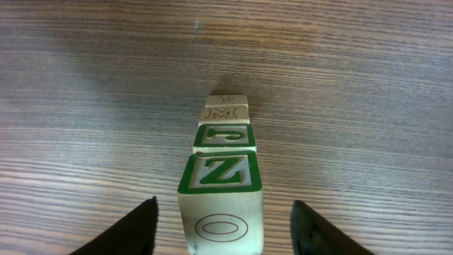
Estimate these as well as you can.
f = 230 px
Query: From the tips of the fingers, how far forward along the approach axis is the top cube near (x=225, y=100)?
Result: 0.093 metres.
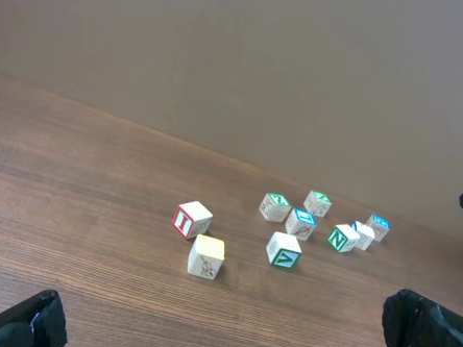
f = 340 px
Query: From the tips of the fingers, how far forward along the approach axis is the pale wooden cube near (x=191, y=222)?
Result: 0.252 metres.
